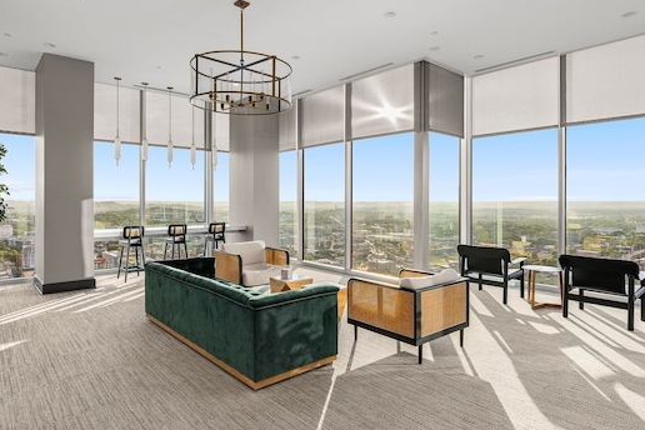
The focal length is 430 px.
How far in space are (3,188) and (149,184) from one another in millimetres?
2588

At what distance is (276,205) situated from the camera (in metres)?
9.31

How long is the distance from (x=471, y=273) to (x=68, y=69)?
22.2ft

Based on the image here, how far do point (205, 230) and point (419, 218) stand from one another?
13.6 ft

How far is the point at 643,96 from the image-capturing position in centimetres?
551

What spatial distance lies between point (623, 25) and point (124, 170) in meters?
8.13

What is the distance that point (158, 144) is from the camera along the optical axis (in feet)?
27.8

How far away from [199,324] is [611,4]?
540cm

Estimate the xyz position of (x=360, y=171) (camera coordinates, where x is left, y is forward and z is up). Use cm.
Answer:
(-70, 779, 80)

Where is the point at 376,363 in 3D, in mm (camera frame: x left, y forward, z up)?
(-470, 3750, -1279)

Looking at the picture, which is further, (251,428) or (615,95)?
(615,95)

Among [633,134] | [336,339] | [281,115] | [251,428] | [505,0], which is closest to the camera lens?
[251,428]

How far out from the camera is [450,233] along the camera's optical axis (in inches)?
285

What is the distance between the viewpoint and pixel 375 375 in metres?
3.49

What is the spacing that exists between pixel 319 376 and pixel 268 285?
2.16 meters

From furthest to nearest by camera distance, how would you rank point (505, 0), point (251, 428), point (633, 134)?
1. point (633, 134)
2. point (505, 0)
3. point (251, 428)

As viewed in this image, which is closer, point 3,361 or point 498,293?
point 3,361

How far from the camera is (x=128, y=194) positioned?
808 cm

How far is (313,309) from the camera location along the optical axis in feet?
11.3

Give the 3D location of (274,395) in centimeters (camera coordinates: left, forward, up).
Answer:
(35, 313, -130)

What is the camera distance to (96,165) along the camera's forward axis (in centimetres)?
771

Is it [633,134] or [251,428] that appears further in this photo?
[633,134]

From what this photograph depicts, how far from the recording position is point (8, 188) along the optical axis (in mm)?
6190
